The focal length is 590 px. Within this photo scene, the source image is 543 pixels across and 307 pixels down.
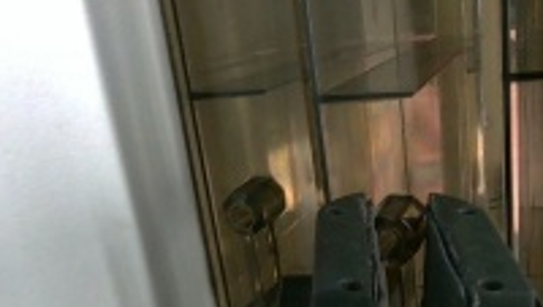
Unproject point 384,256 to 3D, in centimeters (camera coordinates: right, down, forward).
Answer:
(1.9, 1.7, 9.5)

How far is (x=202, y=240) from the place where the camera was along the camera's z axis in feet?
0.459

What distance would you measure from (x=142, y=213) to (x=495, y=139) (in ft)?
0.229

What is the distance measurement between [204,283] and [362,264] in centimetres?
6.9

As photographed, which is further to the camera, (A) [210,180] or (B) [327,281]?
(A) [210,180]

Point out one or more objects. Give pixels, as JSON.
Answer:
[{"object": "box", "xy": [370, 4]}]

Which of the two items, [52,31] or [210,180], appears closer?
[52,31]

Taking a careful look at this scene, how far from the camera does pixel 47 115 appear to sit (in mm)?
102

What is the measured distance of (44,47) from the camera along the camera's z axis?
0.103 metres

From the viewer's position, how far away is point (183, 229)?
0.134m

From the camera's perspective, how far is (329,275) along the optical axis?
77 mm

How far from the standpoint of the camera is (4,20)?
0.096 meters

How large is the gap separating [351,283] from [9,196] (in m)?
0.055

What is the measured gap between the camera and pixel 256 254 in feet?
0.404

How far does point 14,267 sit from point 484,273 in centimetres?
7.0

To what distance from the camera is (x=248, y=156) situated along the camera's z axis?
0.127m

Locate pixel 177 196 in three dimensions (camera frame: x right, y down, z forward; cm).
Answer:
(-2.0, 1.0, 13.2)

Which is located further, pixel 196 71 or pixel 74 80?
pixel 196 71
